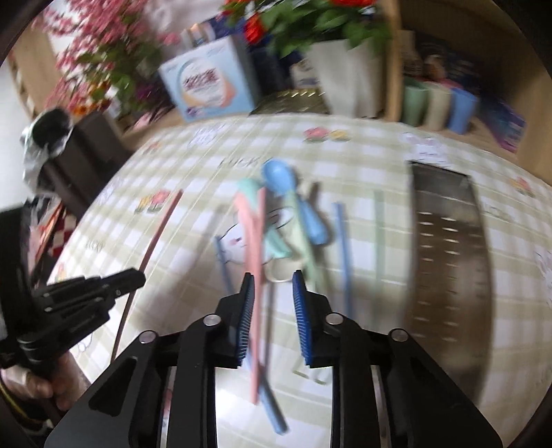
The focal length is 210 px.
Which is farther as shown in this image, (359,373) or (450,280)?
(450,280)

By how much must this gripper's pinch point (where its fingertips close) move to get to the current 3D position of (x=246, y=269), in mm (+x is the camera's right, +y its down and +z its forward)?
(-28, 6, 91)

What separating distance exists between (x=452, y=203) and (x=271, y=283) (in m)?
0.253

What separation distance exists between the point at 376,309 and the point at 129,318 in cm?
28.4

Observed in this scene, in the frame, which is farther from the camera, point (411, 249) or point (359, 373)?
point (411, 249)

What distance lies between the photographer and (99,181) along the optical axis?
0.584 m

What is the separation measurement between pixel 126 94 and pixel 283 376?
3.872ft

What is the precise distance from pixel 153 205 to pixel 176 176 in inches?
2.91

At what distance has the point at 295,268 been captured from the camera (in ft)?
0.657

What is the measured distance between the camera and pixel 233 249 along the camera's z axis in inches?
9.46

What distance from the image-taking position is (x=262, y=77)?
1.731ft

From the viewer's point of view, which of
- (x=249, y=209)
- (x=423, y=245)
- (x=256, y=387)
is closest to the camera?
(x=256, y=387)

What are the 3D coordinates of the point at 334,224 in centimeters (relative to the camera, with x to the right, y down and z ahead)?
(6.9, -0.5, 23.0)

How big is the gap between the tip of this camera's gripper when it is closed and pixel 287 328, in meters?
0.072

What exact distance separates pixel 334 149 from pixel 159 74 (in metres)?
0.892

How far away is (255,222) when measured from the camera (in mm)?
238

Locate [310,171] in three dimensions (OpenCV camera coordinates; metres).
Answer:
(0.053, -0.082, 0.290)

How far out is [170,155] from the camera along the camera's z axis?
1.418 ft

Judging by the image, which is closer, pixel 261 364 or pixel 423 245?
pixel 261 364

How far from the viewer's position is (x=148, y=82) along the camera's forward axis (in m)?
0.685

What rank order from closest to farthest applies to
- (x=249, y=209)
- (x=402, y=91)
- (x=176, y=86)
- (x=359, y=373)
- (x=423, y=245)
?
(x=359, y=373) < (x=423, y=245) < (x=249, y=209) < (x=402, y=91) < (x=176, y=86)

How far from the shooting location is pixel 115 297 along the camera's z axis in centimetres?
14.4

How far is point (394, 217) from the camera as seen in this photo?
21.6 cm

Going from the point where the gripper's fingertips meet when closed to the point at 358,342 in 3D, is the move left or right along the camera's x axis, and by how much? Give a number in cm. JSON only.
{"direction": "right", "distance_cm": 2.6}

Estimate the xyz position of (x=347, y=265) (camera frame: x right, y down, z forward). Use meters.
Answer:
(0.073, 0.035, 0.196)

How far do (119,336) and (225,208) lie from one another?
229 millimetres

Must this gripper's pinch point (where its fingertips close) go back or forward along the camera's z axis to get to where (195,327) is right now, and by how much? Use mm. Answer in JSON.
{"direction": "back", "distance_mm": 60}
